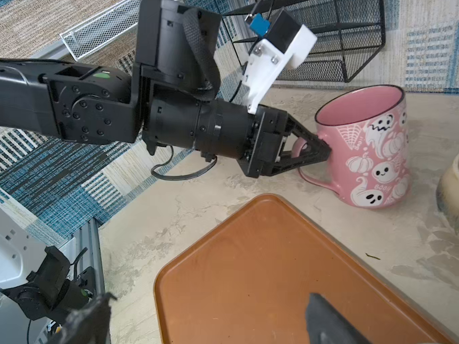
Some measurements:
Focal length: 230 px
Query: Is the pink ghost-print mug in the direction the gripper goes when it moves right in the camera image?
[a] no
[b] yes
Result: [b]
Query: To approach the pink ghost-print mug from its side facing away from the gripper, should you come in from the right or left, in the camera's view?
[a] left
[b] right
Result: [b]
